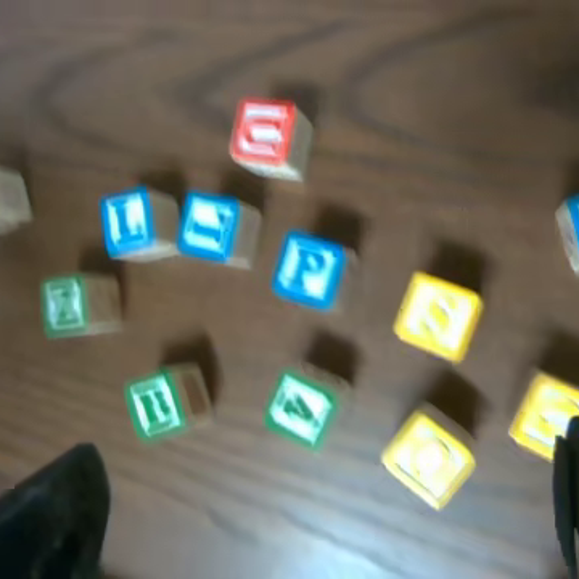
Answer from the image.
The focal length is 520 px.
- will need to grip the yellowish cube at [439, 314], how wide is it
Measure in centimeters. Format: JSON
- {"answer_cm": 3.2}
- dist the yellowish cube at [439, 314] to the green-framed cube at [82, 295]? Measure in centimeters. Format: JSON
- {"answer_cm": 19.1}
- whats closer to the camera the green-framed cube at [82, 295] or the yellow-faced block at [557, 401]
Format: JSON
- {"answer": "yellow-faced block"}
